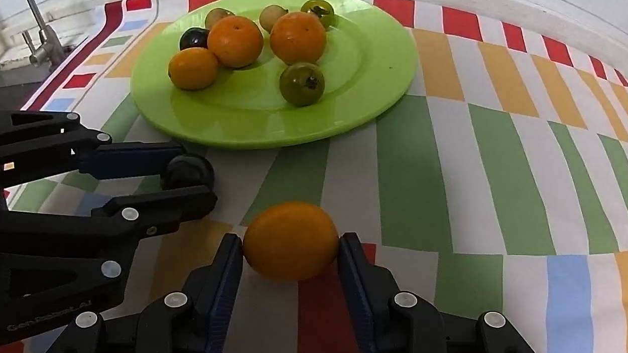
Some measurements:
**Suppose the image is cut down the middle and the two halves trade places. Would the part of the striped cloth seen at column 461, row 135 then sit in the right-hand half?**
No.

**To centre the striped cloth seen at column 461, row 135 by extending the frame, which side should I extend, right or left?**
Right.

